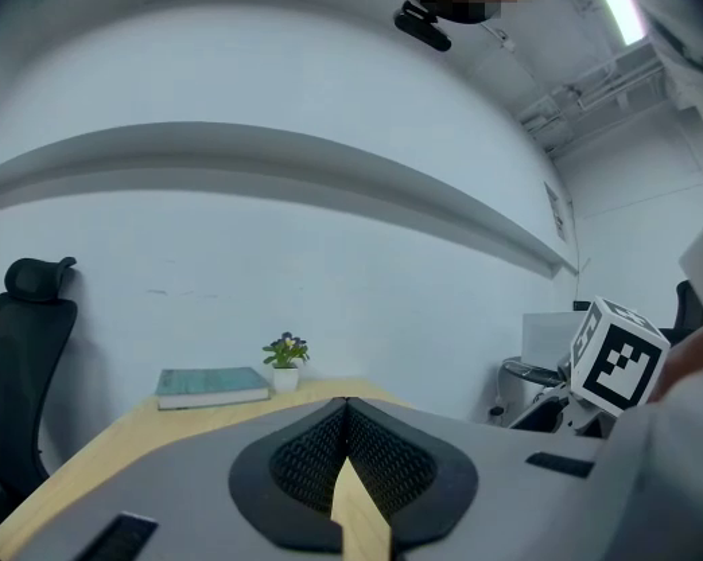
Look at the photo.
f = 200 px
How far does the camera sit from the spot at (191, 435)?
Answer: 22.2 centimeters from the camera.
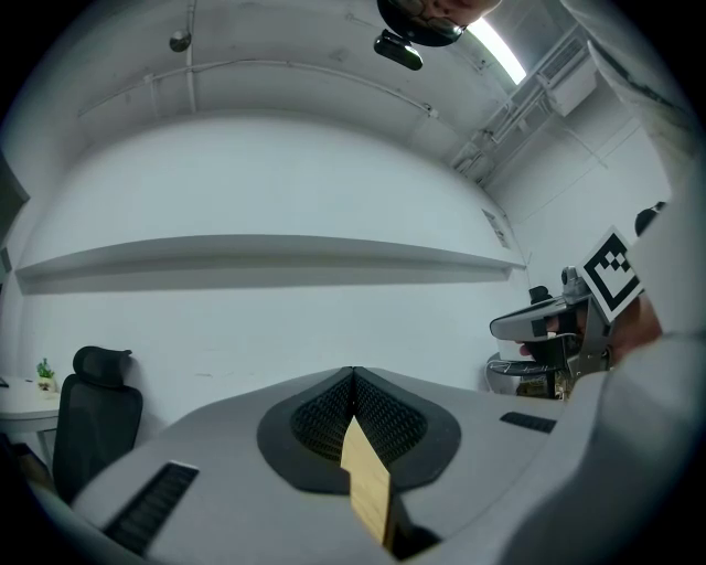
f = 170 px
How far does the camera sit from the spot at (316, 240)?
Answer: 68.2 centimeters from the camera.
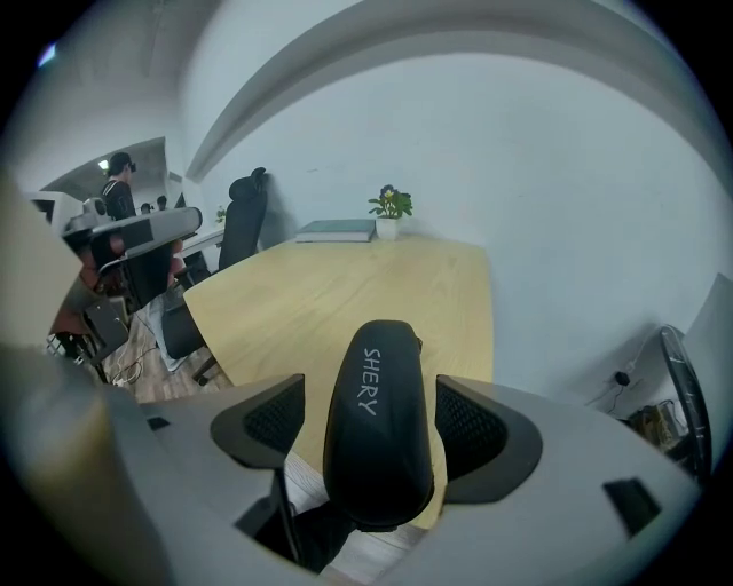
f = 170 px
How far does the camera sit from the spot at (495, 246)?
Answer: 45.0 centimeters from the camera.
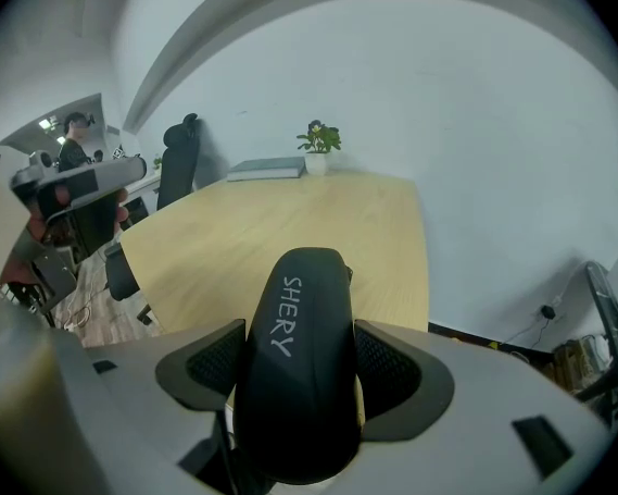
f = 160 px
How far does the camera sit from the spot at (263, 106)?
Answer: 50.6 centimeters from the camera.
